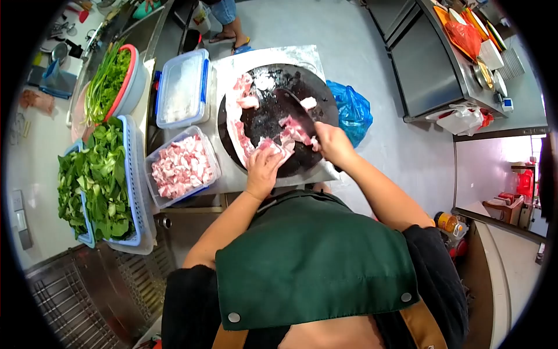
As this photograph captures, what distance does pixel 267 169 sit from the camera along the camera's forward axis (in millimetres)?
423

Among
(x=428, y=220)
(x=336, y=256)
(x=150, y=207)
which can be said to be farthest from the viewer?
(x=150, y=207)

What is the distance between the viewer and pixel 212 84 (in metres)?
0.526

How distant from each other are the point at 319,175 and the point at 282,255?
36.0 cm

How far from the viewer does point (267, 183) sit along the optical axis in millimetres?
441

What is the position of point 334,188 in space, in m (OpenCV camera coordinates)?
(0.364, 0.073, 1.196)

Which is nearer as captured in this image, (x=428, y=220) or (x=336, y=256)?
(x=336, y=256)

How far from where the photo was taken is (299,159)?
1.599ft

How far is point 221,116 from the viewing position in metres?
0.482

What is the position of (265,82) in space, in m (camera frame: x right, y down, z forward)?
(-0.046, -0.282, 0.473)

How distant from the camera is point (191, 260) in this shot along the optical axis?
0.279 metres

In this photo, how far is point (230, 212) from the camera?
386 millimetres

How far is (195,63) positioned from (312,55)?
0.383m

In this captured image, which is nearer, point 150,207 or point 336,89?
point 150,207

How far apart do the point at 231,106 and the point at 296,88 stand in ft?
0.630

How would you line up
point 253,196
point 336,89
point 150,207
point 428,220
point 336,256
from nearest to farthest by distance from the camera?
point 336,256 → point 428,220 → point 253,196 → point 150,207 → point 336,89

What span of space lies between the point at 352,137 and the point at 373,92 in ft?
1.819

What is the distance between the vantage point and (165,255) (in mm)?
1267

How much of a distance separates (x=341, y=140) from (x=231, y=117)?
0.301 meters

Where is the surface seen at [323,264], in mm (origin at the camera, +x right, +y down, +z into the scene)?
(49, 101, 186)

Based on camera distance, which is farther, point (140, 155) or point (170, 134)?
point (170, 134)

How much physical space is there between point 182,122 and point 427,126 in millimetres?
1658

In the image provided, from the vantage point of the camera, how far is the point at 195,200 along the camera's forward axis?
4.153ft
